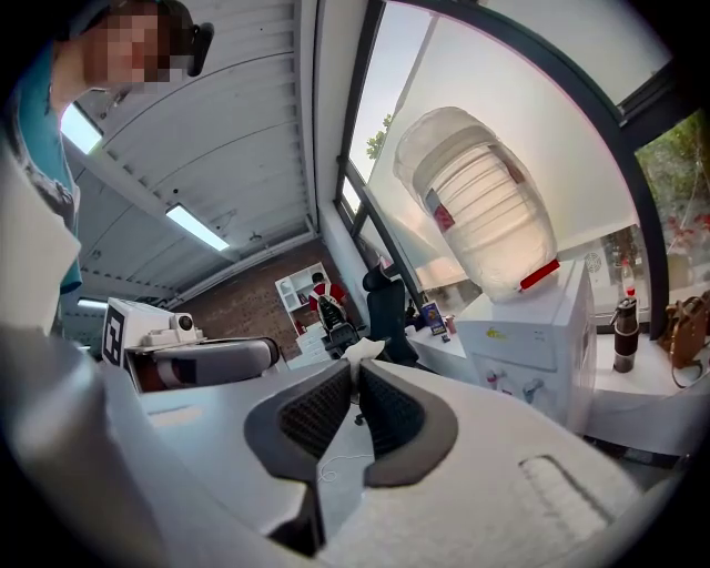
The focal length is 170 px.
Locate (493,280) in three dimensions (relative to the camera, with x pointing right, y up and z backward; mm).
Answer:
(283, -2, -290)

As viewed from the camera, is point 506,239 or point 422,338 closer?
point 506,239

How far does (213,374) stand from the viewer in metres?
0.089

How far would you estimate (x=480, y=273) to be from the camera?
31.0 centimetres

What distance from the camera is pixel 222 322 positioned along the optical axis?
290.3 cm

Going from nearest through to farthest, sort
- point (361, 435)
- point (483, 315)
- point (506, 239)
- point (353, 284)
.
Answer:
point (506, 239)
point (483, 315)
point (361, 435)
point (353, 284)

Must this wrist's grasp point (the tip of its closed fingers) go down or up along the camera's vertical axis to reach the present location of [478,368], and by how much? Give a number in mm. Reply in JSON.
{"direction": "down", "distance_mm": 197}

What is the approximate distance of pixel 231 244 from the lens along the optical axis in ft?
8.677

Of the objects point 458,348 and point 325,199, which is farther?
point 325,199

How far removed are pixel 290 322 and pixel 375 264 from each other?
1.998 meters

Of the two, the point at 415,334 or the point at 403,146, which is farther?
the point at 415,334

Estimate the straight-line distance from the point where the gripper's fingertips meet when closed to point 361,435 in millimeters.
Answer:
1566

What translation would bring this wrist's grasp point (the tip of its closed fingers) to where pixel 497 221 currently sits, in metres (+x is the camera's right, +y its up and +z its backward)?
(0.273, 0.162, -0.144)

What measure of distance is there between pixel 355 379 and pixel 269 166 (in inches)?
93.32

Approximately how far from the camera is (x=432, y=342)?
1.250 metres

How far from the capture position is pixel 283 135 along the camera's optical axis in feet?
4.548

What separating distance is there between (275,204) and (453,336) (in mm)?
2875

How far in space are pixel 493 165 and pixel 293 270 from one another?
3.373 meters

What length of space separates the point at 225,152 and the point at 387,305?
6.997 feet

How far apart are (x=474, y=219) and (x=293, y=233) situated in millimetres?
3458

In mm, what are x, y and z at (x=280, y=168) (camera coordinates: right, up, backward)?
(-944, 1398, -1788)

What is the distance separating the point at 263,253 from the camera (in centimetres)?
302.8

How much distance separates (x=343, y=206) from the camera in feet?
8.468

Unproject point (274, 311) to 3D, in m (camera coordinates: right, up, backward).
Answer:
(-1.588, -0.628, -3.098)

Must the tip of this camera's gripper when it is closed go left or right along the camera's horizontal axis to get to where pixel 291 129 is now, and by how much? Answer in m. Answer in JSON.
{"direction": "left", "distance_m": 0.665}

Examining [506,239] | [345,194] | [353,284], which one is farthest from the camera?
[353,284]

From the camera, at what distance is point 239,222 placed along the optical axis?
2283 mm
